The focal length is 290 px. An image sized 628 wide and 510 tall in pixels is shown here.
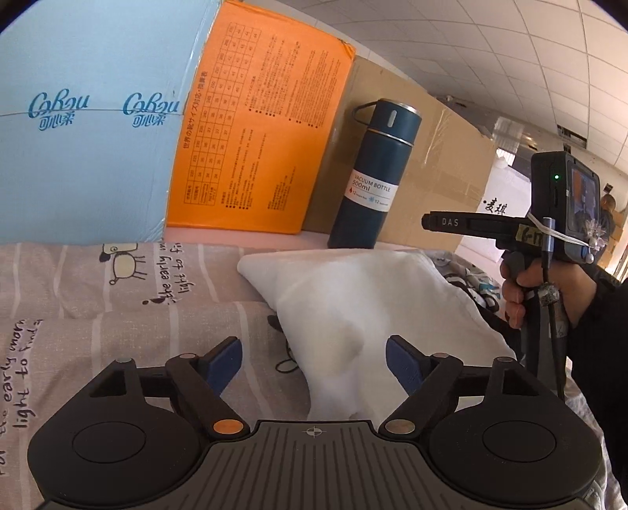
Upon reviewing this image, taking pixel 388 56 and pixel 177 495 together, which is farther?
pixel 388 56

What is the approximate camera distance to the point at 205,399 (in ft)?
0.23

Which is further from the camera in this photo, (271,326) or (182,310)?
(271,326)

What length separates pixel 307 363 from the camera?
157mm

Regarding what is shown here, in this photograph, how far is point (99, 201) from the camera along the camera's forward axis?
0.20 metres

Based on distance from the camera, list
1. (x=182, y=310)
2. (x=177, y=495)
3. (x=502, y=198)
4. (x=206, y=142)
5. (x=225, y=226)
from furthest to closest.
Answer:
1. (x=502, y=198)
2. (x=225, y=226)
3. (x=206, y=142)
4. (x=182, y=310)
5. (x=177, y=495)

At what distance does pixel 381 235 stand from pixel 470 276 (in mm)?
184

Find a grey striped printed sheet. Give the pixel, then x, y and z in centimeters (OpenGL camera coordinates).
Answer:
(98, 283), at (-17.1, -1.1, -18.5)

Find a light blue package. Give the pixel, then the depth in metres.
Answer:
(86, 117), 0.153 metres

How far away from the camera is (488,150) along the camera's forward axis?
19.74 inches

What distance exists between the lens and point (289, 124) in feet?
1.07

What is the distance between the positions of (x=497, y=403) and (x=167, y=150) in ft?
0.94

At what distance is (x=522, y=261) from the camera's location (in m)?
0.19

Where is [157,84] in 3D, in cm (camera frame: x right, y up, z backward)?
(-13.2, 15.6, -18.4)

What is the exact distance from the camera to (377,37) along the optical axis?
3.11m

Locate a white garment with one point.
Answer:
(364, 309)

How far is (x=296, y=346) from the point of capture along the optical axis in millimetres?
163

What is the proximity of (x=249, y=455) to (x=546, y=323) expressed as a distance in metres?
0.22

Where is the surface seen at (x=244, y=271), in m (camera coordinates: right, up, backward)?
(-0.066, -0.002, -0.267)

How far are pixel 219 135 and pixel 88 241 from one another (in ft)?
0.60
